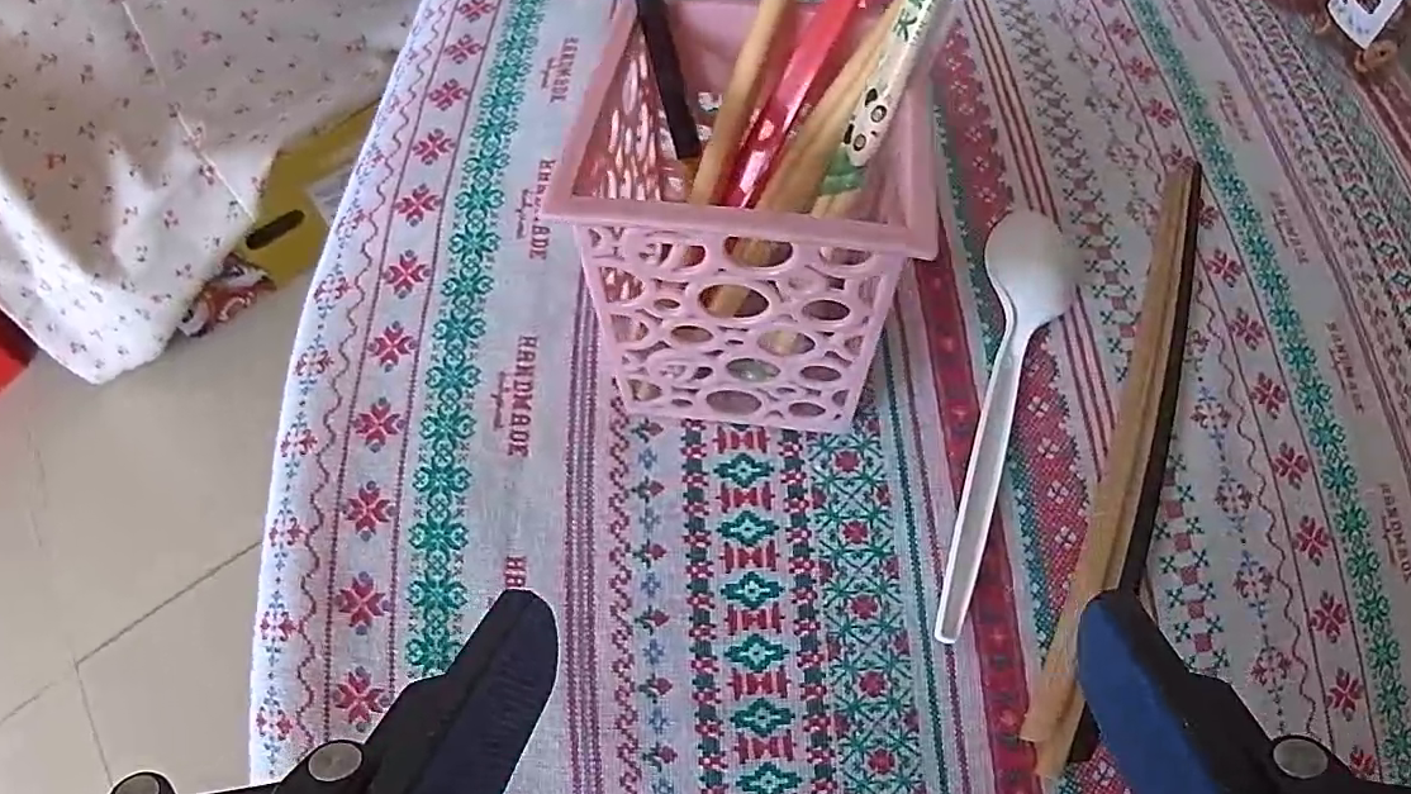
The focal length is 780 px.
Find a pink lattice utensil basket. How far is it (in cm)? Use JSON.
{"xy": [792, 364], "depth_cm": 20.0}
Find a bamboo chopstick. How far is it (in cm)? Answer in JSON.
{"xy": [1172, 272], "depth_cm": 27.5}
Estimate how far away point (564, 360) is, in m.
0.238
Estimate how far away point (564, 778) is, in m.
0.184
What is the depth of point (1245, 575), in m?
0.229
